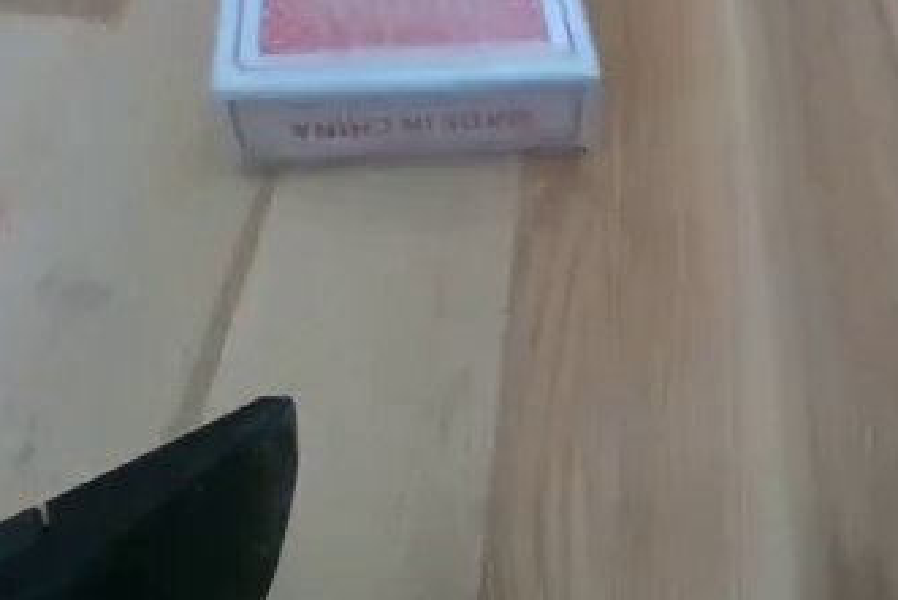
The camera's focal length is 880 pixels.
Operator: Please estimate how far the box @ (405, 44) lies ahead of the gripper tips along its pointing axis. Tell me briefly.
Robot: Depth-wise, along the approach, the box @ (405, 44) lies in front of the fingers by 2.5 in.
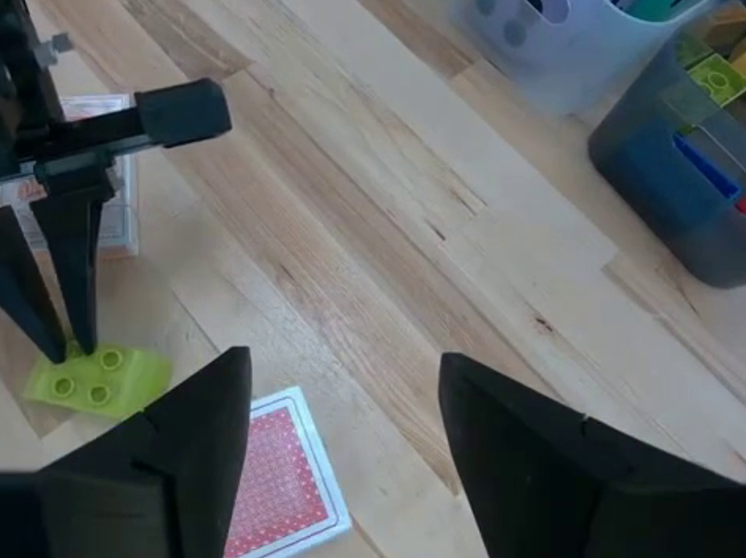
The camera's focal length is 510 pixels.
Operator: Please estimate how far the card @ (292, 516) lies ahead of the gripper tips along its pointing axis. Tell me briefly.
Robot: Depth-wise, along the approach, the card @ (292, 516) lies in front of the fingers by 2.9 in.
